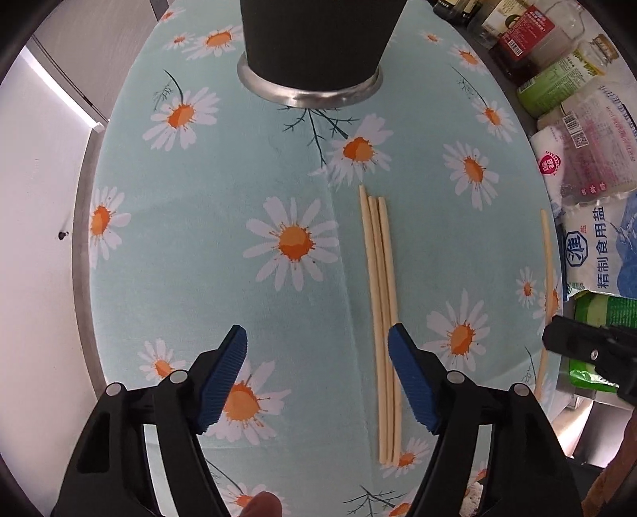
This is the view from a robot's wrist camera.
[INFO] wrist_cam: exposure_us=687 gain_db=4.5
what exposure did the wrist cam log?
The wrist cam logged an exposure of 687 µs.
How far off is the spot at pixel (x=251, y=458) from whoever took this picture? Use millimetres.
125
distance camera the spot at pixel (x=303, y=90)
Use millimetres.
140
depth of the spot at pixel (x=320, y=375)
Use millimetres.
136
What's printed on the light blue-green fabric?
White daisies with orange centres
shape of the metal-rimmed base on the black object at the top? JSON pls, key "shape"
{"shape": "round"}
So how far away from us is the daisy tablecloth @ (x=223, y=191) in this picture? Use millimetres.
137
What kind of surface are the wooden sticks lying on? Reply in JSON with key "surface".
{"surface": "cloth-covered table"}
